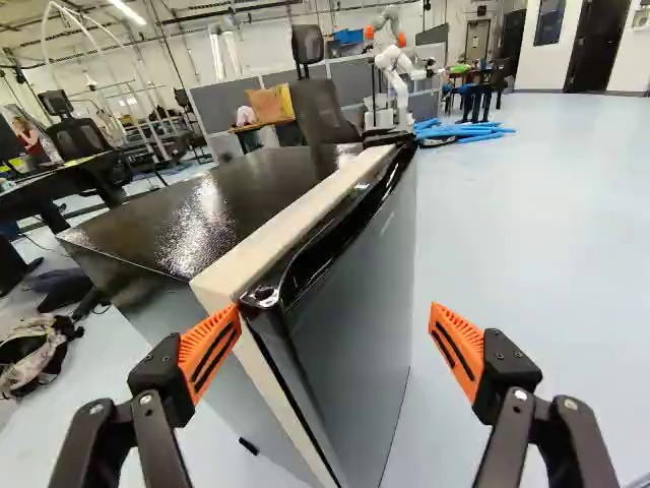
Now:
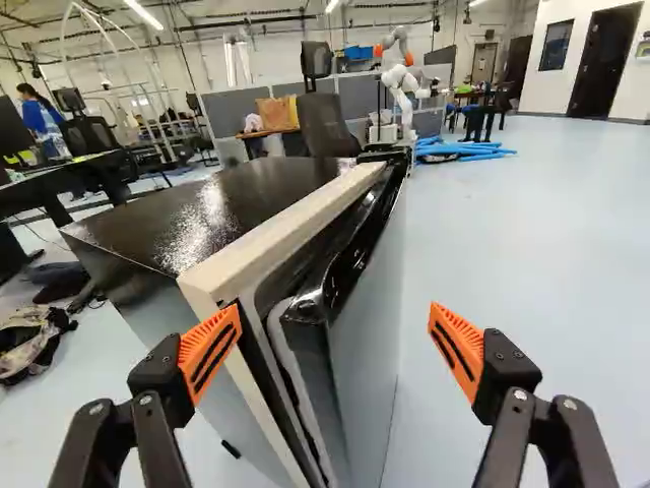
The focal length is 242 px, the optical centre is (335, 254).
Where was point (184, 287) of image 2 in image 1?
[198, 290]
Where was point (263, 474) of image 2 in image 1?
[282, 469]
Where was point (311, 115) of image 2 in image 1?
[305, 103]
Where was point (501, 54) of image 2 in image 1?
[494, 30]
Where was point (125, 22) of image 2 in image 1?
[106, 20]
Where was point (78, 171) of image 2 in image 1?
[71, 175]
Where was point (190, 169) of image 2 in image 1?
[184, 167]
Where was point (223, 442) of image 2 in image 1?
[241, 440]
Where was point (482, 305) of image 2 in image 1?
[490, 288]
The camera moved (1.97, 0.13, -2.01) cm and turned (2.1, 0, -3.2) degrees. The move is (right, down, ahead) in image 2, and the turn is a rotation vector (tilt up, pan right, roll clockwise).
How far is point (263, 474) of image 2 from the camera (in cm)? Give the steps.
In image 1: (282, 469)
Lens distortion: small
Without the rotation = (282, 469) rotated by (-2.1, 0, 3.2) degrees = (268, 482)
Parallax in y = 482 - 474 = 8 px, too small to triangulate
Depth ≈ 70.4 cm
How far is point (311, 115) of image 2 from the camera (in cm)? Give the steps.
In image 1: (305, 103)
Lens distortion: small
Without the rotation = (305, 103) rotated by (-2.1, 0, 3.2) degrees = (314, 114)
Parallax in x = 314 - 311 = 3 px, too small to triangulate
Depth ≈ 148.4 cm
